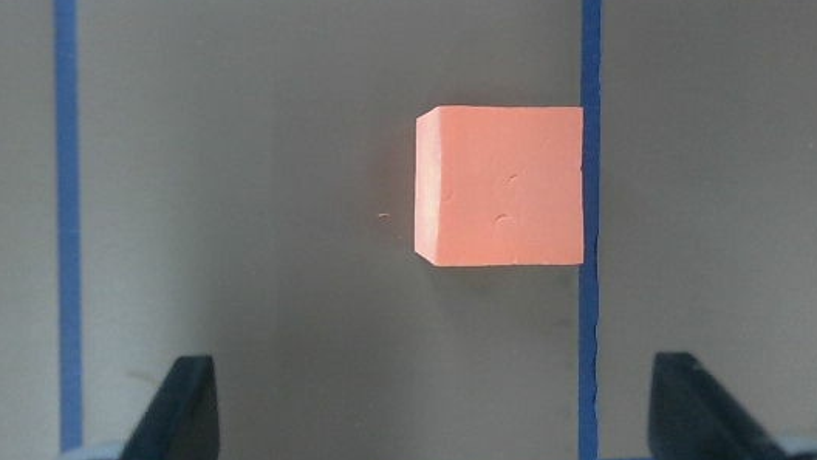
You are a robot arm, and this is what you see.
<question>How far forward until the jaws are level with the orange block @ 499,186?</question>
<answer>The gripper's remaining advance to be level with the orange block @ 499,186 is 12.6 cm.</answer>
<question>How much should the hand move up or down, in its own frame, to line up with the orange block @ 499,186?</question>
<answer>To line the gripper up with the orange block @ 499,186 in its own frame, it must move 1.8 cm up.</answer>
<question>Check: the orange block @ 499,186 lies to the left of the end effector?</question>
<answer>no</answer>
